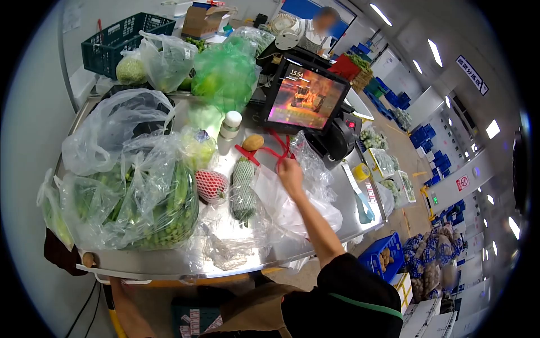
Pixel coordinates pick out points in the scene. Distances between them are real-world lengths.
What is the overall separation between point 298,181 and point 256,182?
0.152 meters

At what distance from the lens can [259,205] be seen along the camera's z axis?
0.573 meters

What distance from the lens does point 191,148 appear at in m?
0.504

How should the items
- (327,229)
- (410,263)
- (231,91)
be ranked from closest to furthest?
(327,229) < (231,91) < (410,263)

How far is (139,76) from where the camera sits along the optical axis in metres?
0.573

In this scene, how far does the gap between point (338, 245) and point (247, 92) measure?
0.723 metres

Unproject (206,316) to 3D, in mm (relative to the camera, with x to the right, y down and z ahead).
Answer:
(-437, 1130, 942)

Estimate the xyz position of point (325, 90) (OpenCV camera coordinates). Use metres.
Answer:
(0.294, -0.377, 0.715)

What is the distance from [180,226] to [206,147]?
10.17 inches

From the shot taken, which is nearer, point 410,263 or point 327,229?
point 327,229

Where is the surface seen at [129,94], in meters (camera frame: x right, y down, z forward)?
(-0.419, -0.240, 0.382)

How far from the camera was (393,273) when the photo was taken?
1.352 metres

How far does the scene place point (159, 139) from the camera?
440 millimetres

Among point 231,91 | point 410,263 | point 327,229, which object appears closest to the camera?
point 327,229

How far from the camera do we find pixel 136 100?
19.50 inches

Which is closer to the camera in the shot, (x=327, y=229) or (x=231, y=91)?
(x=327, y=229)

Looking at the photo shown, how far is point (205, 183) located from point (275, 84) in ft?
1.512

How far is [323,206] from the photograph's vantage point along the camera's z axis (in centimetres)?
67.2

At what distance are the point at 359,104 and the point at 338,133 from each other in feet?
3.613

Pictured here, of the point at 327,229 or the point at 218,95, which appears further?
the point at 218,95

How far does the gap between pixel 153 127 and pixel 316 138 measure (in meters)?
0.857

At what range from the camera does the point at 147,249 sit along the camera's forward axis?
1.129 ft

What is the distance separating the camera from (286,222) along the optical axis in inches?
24.71
